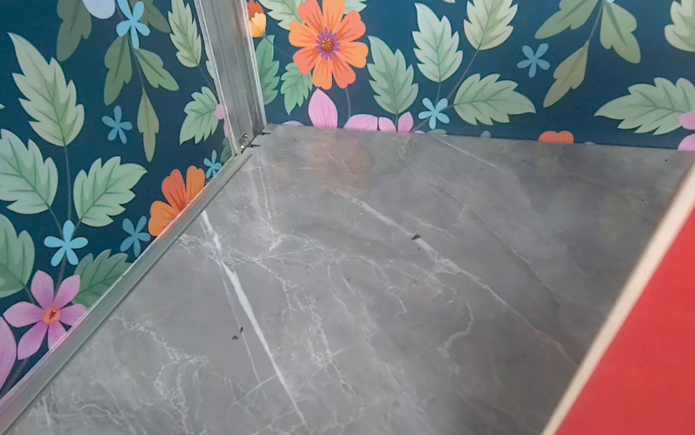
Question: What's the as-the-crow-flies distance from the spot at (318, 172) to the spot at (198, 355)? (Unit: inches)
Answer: 7.8 inches

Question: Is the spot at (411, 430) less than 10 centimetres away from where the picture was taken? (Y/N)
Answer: N

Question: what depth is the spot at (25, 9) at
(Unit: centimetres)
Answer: 28.0 centimetres

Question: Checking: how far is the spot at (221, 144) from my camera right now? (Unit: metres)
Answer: 0.501 metres

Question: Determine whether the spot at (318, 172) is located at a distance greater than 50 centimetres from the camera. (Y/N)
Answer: N

